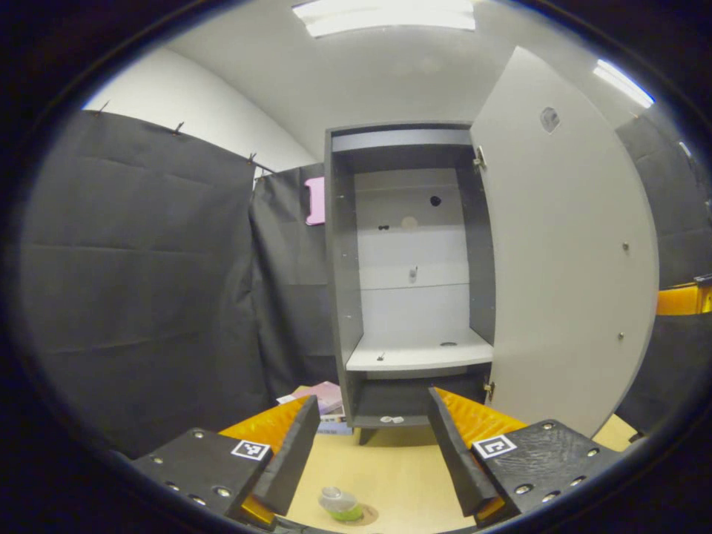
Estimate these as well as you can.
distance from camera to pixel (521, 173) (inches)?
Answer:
10.9
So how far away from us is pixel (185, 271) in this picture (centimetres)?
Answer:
81.0
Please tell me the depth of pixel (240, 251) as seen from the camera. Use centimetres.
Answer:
112.3
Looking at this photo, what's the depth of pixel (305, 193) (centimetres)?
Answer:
119.3
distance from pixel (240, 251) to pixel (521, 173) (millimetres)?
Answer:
1206
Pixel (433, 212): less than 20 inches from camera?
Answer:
Nope.
